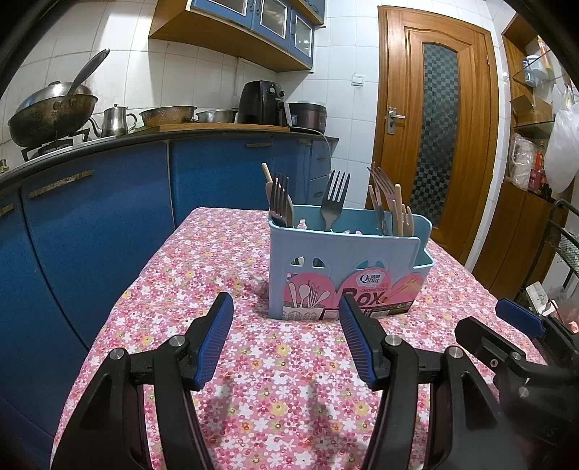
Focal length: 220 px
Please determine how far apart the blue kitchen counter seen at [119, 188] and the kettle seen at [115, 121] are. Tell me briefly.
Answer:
Looks like 47.6 cm.
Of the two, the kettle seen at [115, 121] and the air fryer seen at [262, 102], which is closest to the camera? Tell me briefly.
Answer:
Looks like the kettle.
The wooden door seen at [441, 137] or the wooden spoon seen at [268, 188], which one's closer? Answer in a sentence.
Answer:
It looks like the wooden spoon is nearer.
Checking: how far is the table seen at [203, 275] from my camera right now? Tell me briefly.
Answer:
28.1 cm.
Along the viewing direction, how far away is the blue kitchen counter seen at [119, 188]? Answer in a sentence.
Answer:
I'd estimate 36.7 cm.
